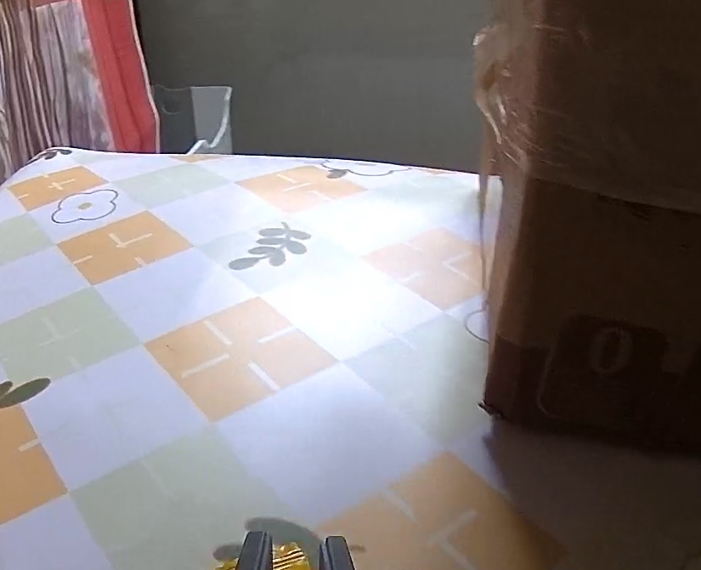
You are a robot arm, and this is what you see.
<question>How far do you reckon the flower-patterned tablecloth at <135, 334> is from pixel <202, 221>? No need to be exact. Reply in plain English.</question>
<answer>approx 10 centimeters</answer>
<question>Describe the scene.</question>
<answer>A table covered with an orange, green and white checked cloth fills most of the view, with a brown cardboard box standing on its right side. Behind it are a dark grey wall, a striped curtain with a red edge and a pale, translucent object. Two dark gripper tips show at the bottom, with something shiny and yellow between them.</answer>
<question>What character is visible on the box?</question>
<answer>A pale, rounded character that looks like a 0 is on the box's side.</answer>
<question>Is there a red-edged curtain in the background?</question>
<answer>Yes, at the upper left.</answer>
